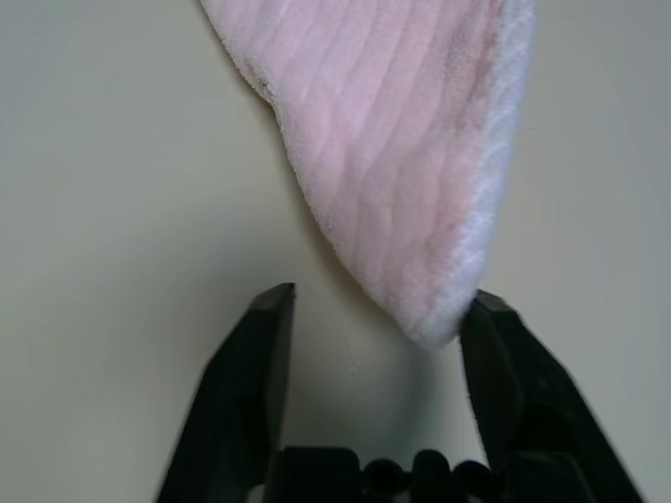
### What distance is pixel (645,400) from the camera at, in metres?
0.144

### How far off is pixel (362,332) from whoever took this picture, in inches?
6.0

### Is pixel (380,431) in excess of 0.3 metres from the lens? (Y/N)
N

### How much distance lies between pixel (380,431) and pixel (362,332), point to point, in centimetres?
3.4

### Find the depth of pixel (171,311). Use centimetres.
15.5

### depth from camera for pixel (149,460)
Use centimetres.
13.9

